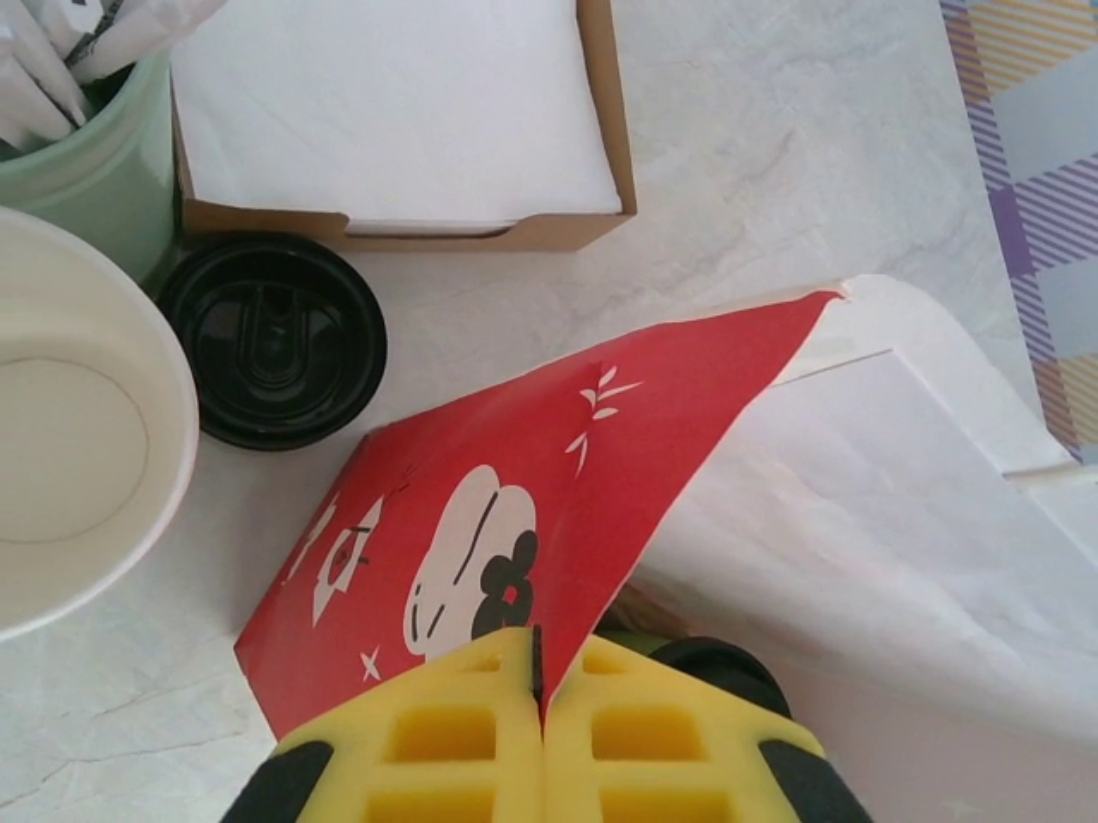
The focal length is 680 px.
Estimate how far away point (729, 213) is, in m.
0.447
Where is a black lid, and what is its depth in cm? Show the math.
Position in the image: (277, 321)
Opposite edges: (244, 235), (315, 439)
Size in pixels = sqrt((315 - 244)**2 + (439 - 235)**2) = 216 px
Real size ~ 8.8 cm
Distance from the camera = focal length * real size / size in pixels = 680 * 8.8 / 216 = 27.7 cm
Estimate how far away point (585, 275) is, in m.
0.389
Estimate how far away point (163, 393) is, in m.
0.159
